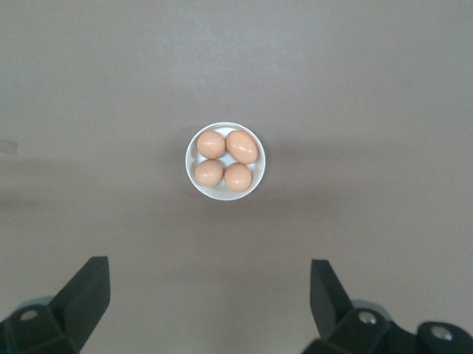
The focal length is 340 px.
Q: Standing equally far from each, which of the white bowl near (218, 192) or the orange-brown egg near (210, 145) would call for the longer focal length to fill the shot?
A: The orange-brown egg.
Q: Which one is the better candidate to be covered up by placing the other over it, the orange-brown egg near (210, 145) or the white bowl near (218, 192)?
A: The orange-brown egg.
